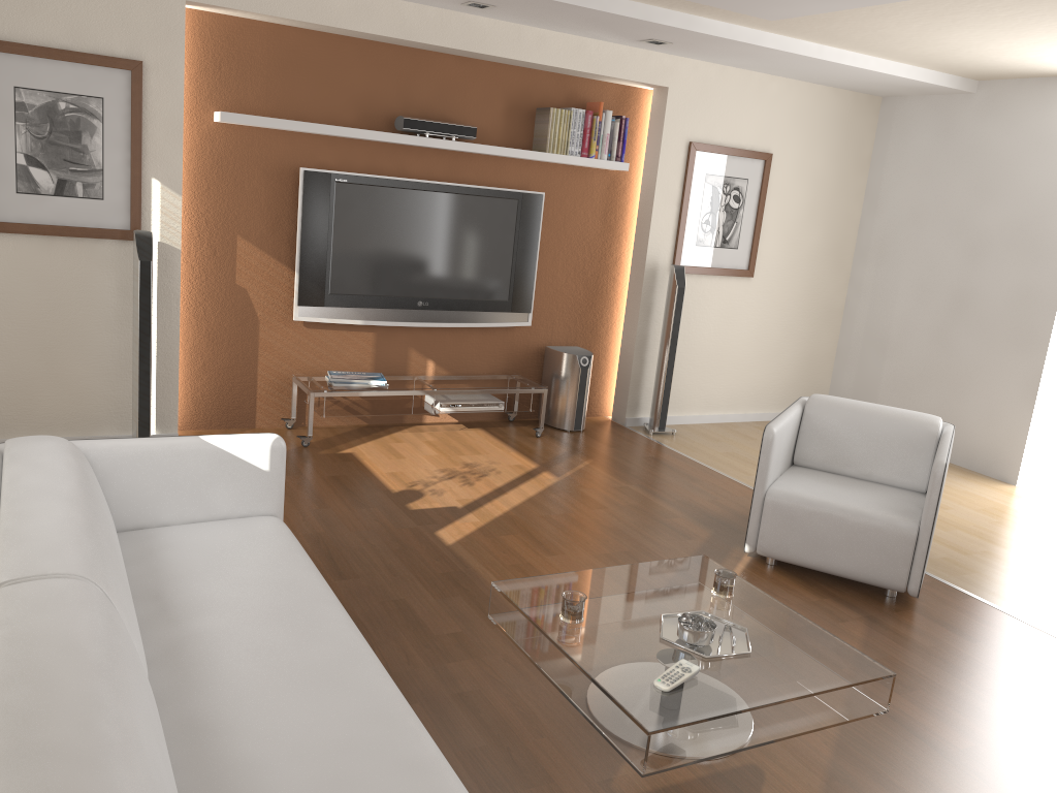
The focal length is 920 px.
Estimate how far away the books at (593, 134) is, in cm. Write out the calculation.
Endpoints: (597, 115), (592, 158)
True span ≈ 28.2 cm
Span in the image = √((597 − 592)² + (158 − 115)²) = 43 px
Distance = focal length × true span / span in the image = 920 × 28.2 / 43 = 603.3 cm
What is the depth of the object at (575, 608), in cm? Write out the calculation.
Endpoints: (574, 590), (574, 623)
True span ≈ 10.3 cm
Span in the image = 623 − 590 = 33 px
Distance = focal length × true span / span in the image = 920 × 10.3 / 33 = 287.2 cm
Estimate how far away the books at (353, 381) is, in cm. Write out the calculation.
Endpoints: (326, 380), (386, 380)
True span ≈ 35.9 cm
Span in the image = 386 − 326 = 60 px
Distance = focal length × true span / span in the image = 920 × 35.9 / 60 = 550.5 cm
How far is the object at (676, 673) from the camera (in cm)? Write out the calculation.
Endpoints: (657, 689), (694, 662)
True span ≈ 12.6 cm
Span in the image = √((694 − 657)² + (689 − 662)²) = 46 px
Distance = focal length × true span / span in the image = 920 × 12.6 / 46 = 252.0 cm
